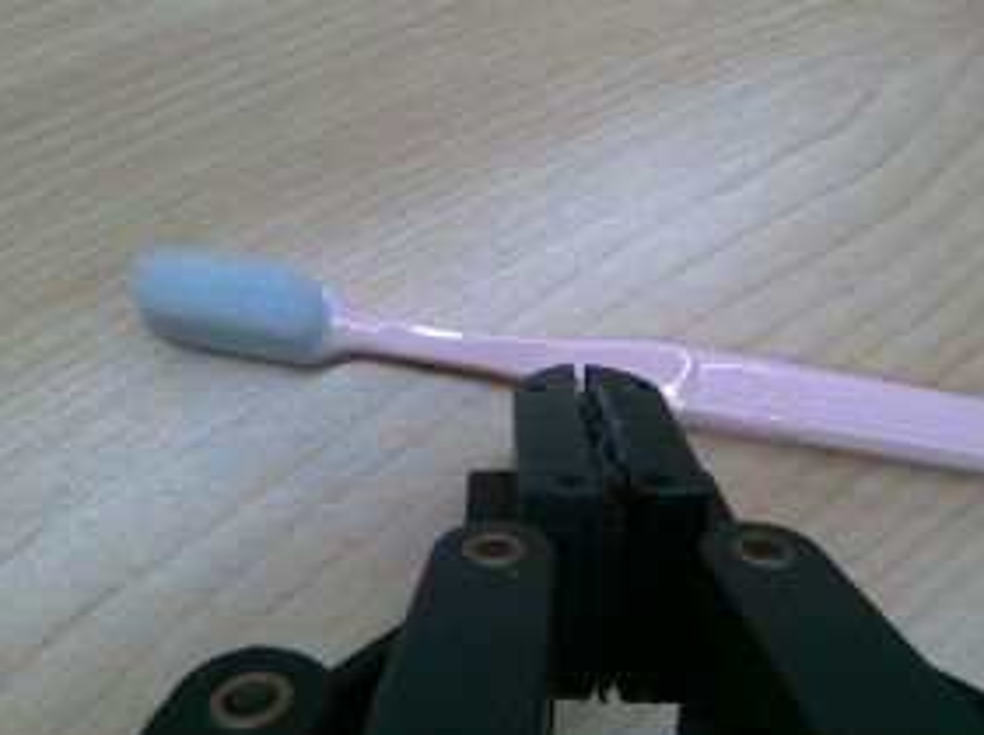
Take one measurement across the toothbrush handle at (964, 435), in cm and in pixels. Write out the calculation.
True span ≈ 1.2 cm
Endpoints: (959, 465), (971, 396)
Span in the image = √((971 − 959)² + (465 − 396)²) = 70 px
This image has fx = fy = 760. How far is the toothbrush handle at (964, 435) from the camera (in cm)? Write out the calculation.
Depth = focal length × true span / span in the image = 760 × 1.2 / 70 = 13.0 cm
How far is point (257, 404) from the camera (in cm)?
11.6
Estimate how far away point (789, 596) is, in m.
0.066
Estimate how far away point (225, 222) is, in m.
0.121
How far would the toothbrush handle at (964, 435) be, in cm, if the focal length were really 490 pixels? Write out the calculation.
Depth = focal length × true span / span in the image = 490 × 1.2 / 70 = 8.4 cm
